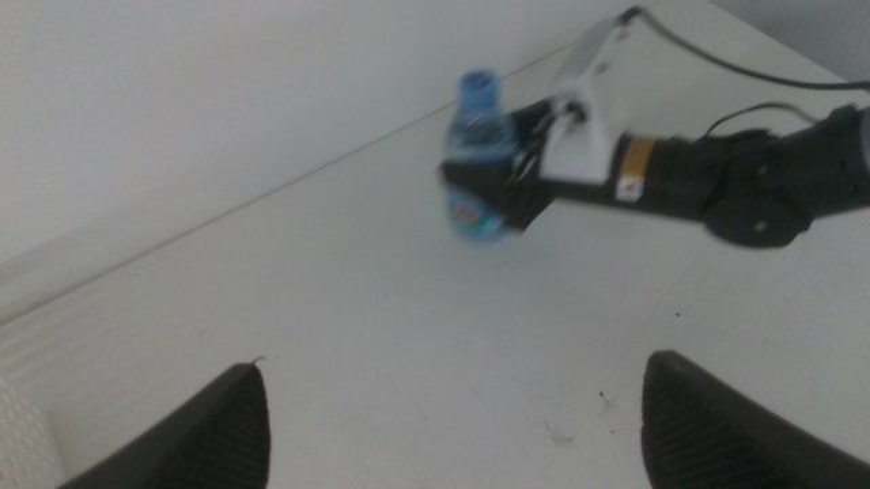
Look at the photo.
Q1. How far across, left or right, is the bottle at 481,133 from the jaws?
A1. The lateral shift required before the jaws line up with the bottle at 481,133 is 3.3 cm right.

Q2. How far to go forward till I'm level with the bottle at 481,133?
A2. Along where the gripper points, the separation between its tips and the bottle at 481,133 is 37.4 cm.

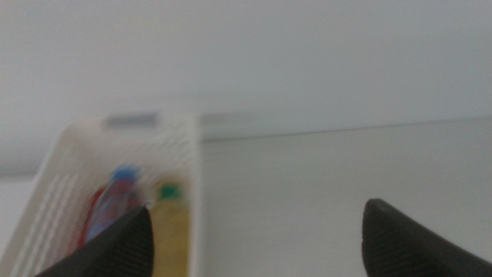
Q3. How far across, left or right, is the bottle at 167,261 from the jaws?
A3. The lateral shift required before the jaws line up with the bottle at 167,261 is 9.7 cm left.

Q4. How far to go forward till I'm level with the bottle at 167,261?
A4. Along where the gripper points, the separation between its tips and the bottle at 167,261 is 23.7 cm.

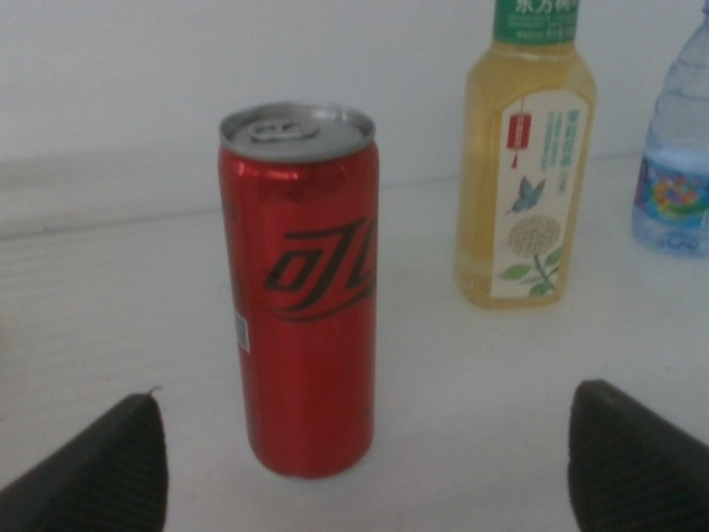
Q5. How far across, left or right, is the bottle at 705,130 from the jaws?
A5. The lateral shift required before the jaws line up with the bottle at 705,130 is 20.8 cm right.

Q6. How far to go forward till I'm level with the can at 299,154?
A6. Along where the gripper points, the separation between its tips and the can at 299,154 is 10.6 cm.

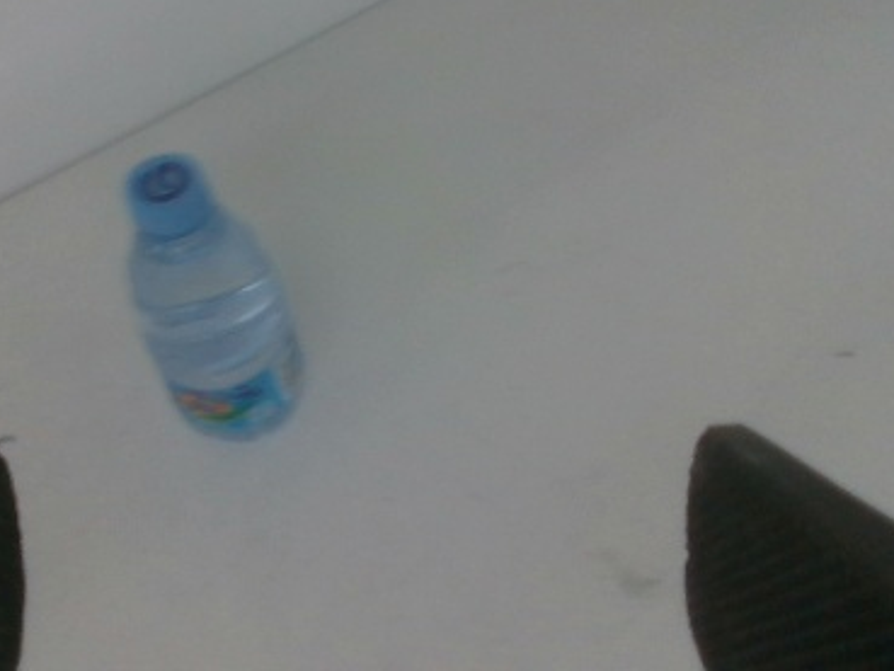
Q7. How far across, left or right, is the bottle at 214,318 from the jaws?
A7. The lateral shift required before the jaws line up with the bottle at 214,318 is 4.5 cm left.

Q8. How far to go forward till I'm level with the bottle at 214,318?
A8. Along where the gripper points, the separation between its tips and the bottle at 214,318 is 29.4 cm.

